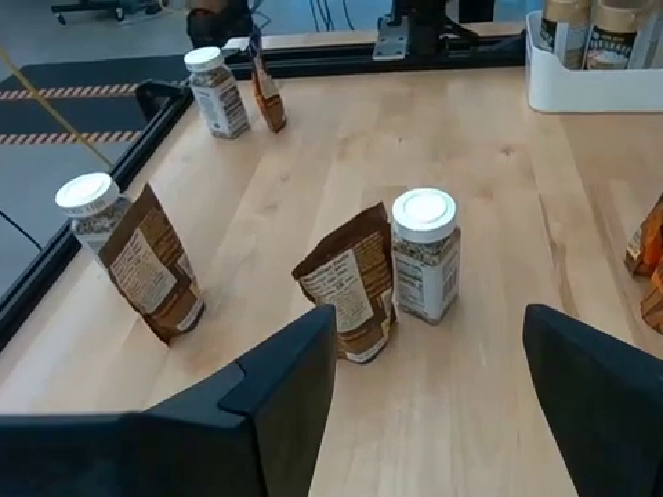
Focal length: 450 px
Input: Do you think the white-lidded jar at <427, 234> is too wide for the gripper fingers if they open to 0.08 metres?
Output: No
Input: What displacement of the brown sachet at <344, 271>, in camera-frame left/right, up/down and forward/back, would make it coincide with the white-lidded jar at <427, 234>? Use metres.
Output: 0.055 metres to the right, then 0.025 metres up, then 0.003 metres forward
